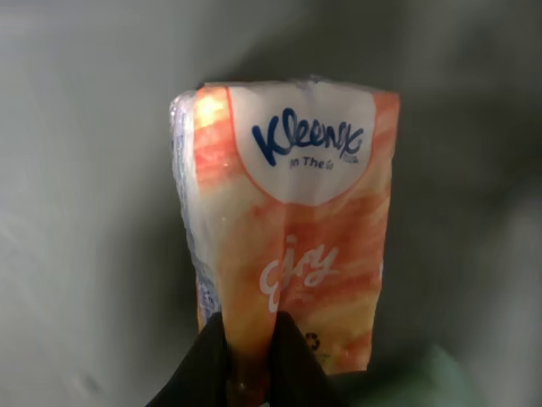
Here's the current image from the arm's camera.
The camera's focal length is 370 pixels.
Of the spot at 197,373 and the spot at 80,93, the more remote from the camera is the spot at 80,93.
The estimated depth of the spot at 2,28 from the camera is 8 centimeters.
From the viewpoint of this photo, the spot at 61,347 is 10 centimeters away.
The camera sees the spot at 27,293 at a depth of 9 centimeters.
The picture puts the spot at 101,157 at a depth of 9 centimeters.
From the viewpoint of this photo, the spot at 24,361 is 10 centimeters away.
